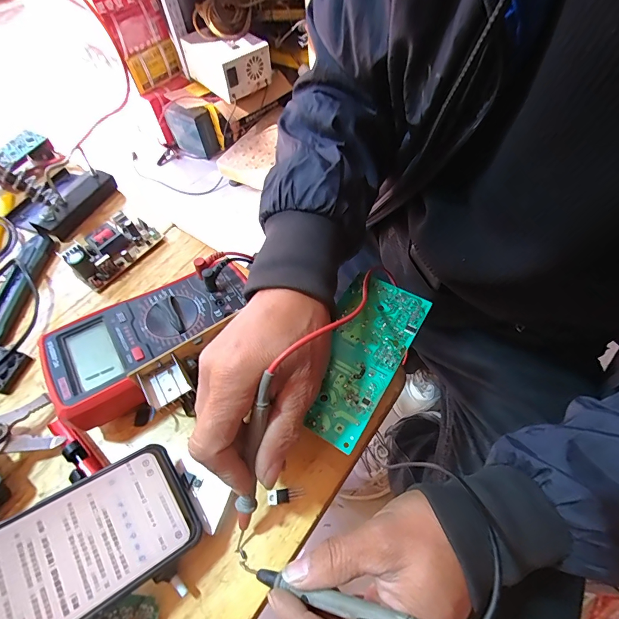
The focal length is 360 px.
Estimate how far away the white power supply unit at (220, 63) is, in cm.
131.1
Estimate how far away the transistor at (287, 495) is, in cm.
27.8
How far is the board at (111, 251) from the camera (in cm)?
41.4
